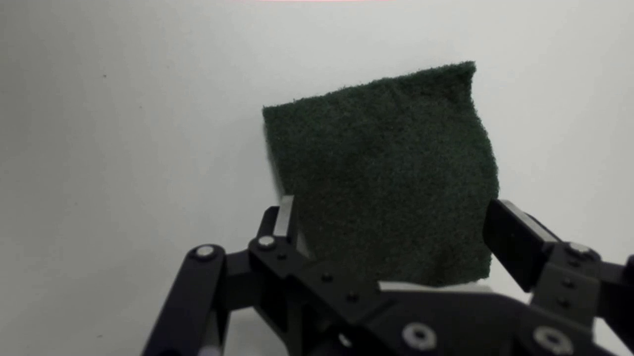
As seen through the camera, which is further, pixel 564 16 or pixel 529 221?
pixel 564 16

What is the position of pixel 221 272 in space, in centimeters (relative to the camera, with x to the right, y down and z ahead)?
(-2.7, 2.9, 10.2)

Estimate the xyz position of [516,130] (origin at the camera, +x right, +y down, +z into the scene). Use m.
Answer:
(0.128, -0.030, 0.213)

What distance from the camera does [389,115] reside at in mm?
177

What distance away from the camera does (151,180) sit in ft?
0.534

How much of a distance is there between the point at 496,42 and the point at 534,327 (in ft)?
0.562

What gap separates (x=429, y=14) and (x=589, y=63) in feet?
0.395

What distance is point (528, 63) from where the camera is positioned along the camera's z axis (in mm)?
202

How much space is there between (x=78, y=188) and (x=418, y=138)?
168 mm

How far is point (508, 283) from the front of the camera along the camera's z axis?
0.248 metres

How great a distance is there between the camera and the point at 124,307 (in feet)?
0.581

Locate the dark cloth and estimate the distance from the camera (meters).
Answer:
(381, 149), 0.173 meters

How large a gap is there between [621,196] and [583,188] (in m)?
0.043

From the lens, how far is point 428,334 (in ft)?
0.228

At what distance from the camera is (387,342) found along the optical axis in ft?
0.223

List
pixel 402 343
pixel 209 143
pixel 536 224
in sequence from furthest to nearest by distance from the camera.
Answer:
pixel 209 143 > pixel 536 224 > pixel 402 343

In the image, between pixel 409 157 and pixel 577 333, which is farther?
pixel 409 157

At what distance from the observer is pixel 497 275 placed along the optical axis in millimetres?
243
